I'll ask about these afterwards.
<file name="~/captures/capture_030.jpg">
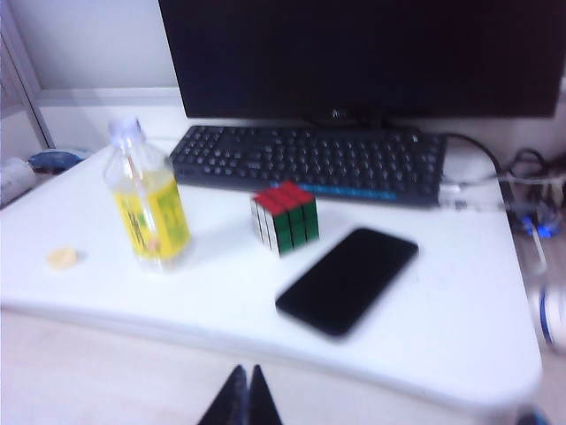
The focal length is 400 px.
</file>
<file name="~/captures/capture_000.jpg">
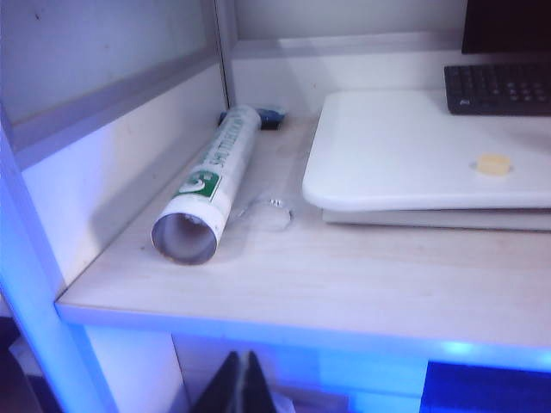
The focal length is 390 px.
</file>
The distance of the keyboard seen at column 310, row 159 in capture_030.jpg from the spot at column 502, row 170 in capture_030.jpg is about 29.4 cm.
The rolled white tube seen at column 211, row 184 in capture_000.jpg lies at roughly 45.0 cm from the camera.
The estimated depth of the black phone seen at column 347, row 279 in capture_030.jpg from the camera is 40.4 cm.
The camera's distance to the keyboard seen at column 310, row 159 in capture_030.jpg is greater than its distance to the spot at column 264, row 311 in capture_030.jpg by 21.1 cm.
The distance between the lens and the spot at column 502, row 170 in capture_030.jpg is 61.4 cm.
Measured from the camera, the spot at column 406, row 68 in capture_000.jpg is 79.6 cm away.
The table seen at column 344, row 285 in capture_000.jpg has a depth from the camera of 38.6 cm.
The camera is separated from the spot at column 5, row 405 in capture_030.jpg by 40.2 cm.
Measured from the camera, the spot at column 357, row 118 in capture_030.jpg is 64.2 cm away.
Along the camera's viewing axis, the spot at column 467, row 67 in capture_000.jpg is 72.4 cm out.
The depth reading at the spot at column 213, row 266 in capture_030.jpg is 46.6 cm.
